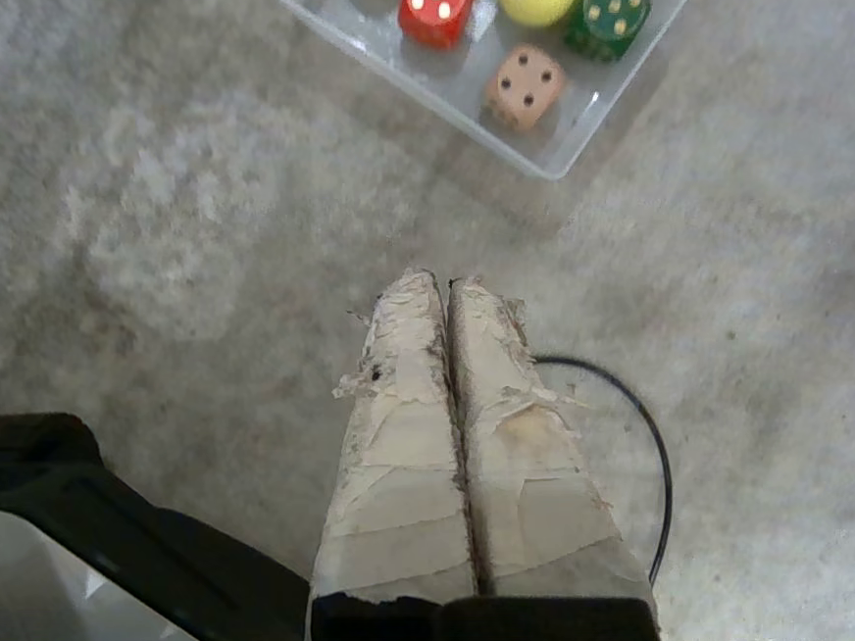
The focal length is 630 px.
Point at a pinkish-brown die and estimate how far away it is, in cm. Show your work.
Location: (528, 83)
Endpoints: (499, 69), (549, 106)
Size in the image = sqrt((549 - 499)^2 + (106 - 69)^2) = 62 px
Physical size ≈ 4.6 cm
Depth = focal length * physical size / size in the image = 630 * 4.6 / 62 = 46.7 cm
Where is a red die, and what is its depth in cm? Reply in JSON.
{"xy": [427, 22], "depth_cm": 46.5}
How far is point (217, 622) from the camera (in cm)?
34.8
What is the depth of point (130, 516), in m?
0.374
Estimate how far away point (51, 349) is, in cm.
56.3
